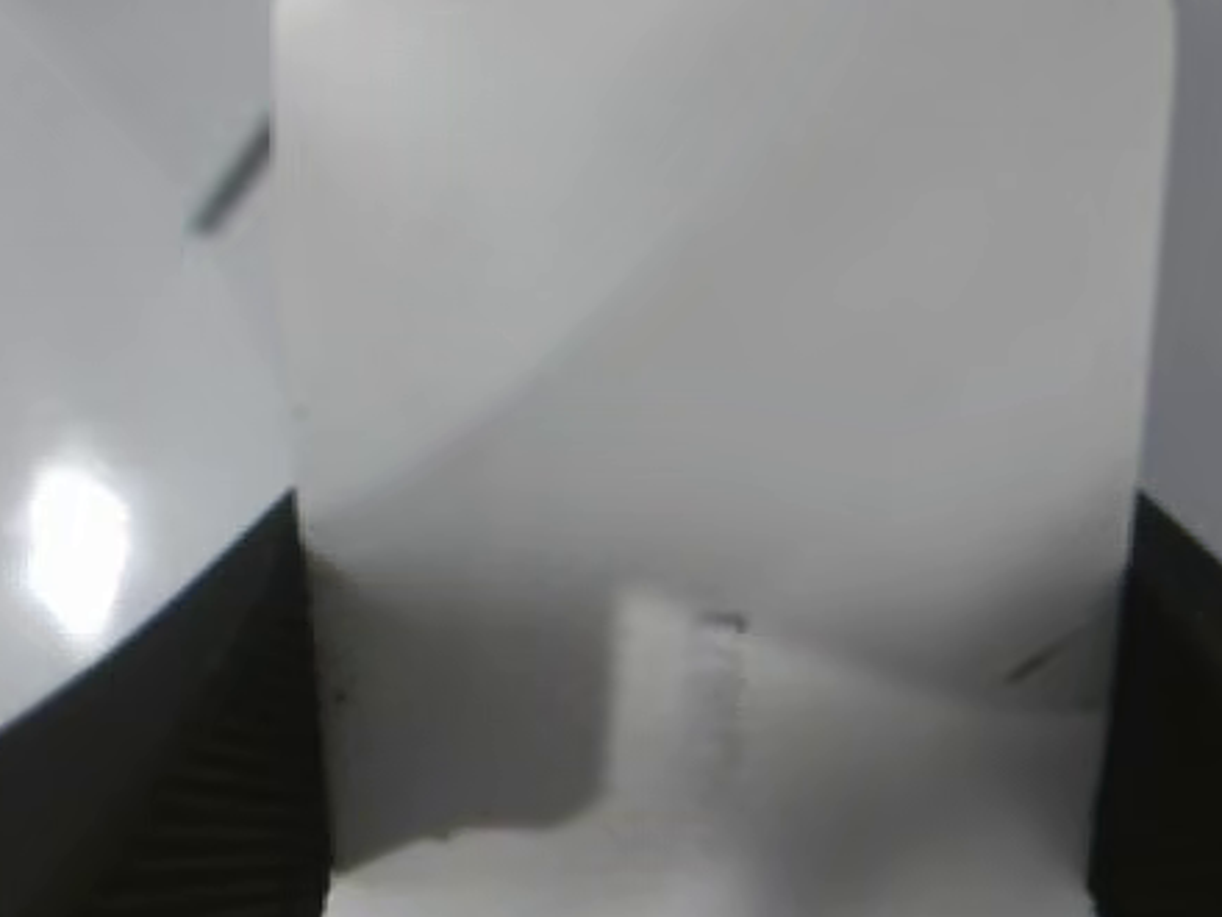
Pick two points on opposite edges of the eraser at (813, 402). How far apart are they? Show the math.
Physical size ≈ 5.9 cm
Edges: (295, 402), (1142, 402)
Size in the image = 1142 − 295 = 847 px
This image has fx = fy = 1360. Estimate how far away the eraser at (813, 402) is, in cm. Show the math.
Distance from the camera = focal length × physical size / size in the image = 1360 × 5.9 / 847 = 9.5 cm
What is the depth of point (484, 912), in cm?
10.5
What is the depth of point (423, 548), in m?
0.10
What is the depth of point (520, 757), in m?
0.10
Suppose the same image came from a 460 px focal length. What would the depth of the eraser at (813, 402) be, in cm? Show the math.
Distance from the camera = focal length × physical size / size in the image = 460 × 5.9 / 847 = 3.2 cm
